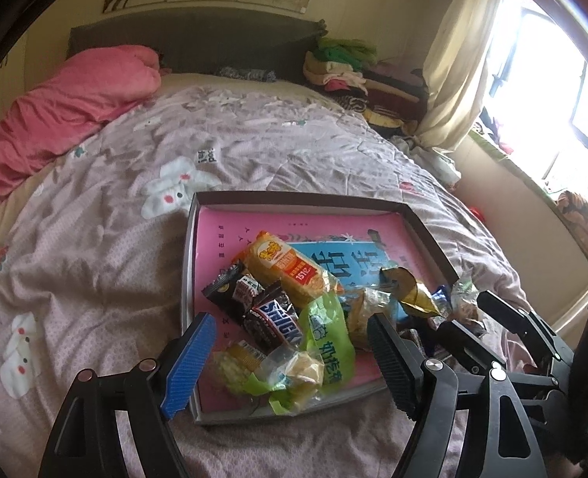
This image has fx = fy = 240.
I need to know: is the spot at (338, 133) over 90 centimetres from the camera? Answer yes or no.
No.

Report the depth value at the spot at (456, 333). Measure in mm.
127 millimetres.

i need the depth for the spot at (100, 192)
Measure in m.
0.247 metres.

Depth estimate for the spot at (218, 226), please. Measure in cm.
25.5 centimetres.

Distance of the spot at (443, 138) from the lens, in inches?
53.0 inches.

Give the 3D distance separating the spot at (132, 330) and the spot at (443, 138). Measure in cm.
185.2 centimetres.

